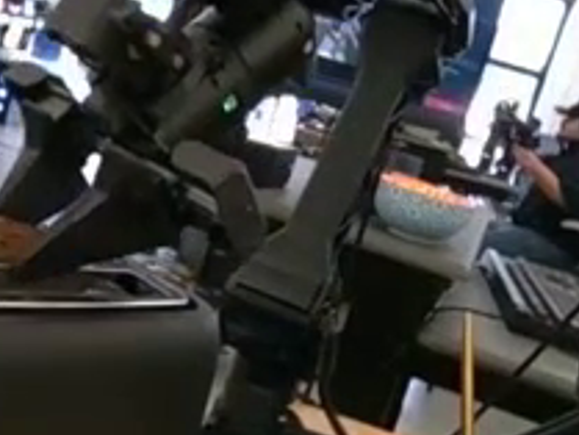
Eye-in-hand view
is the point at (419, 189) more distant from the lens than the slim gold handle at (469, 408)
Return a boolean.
true

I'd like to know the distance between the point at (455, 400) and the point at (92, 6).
76.5 cm

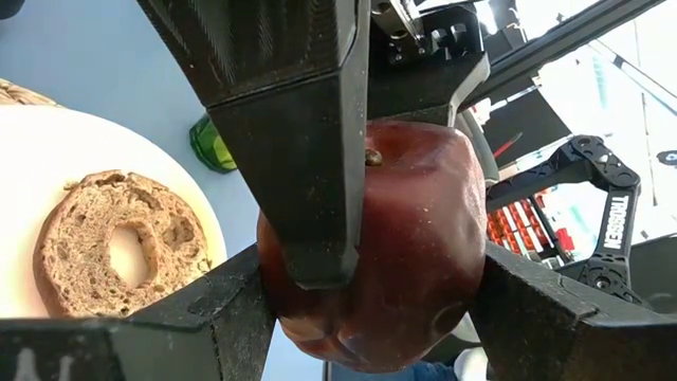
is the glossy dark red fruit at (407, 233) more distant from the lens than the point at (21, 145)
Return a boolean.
false

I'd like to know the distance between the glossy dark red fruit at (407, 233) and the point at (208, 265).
21.5 cm

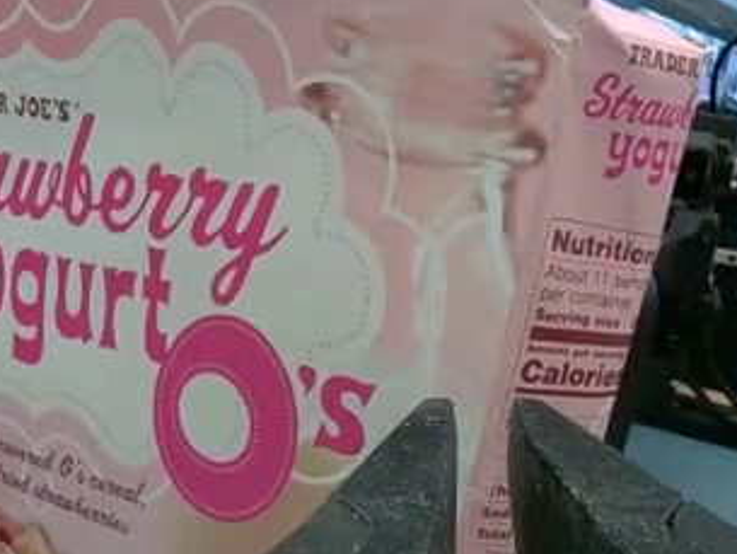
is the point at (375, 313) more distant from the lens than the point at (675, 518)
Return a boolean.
true

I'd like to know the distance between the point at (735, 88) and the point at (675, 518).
138.4 cm

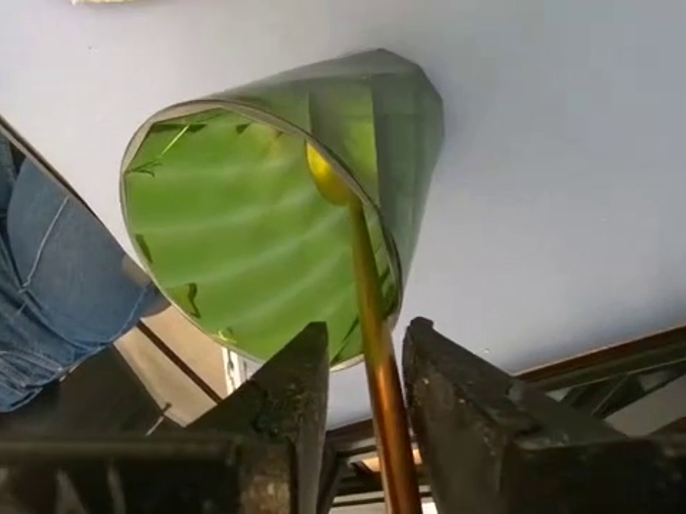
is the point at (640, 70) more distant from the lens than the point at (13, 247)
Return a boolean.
false

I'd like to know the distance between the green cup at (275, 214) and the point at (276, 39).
8.1 cm

